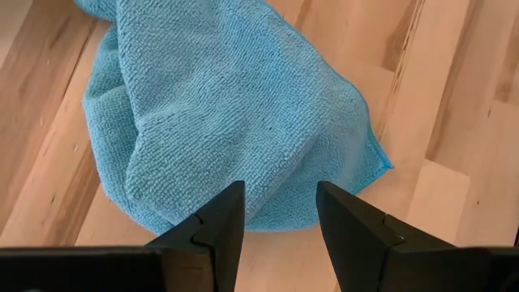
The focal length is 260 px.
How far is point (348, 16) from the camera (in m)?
0.203
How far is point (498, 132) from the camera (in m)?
0.212
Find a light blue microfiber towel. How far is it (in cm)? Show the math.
Pixel: (220, 105)
Endpoints: (87, 117), (367, 111)
Apparent span = sqrt((367 - 87)^2 + (117 - 111)^2) = 280 px
Real span ≈ 18.2 cm
Depth = focal length * real span / apparent span = 260 * 18.2 / 280 = 16.9 cm
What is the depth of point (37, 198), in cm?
17.0
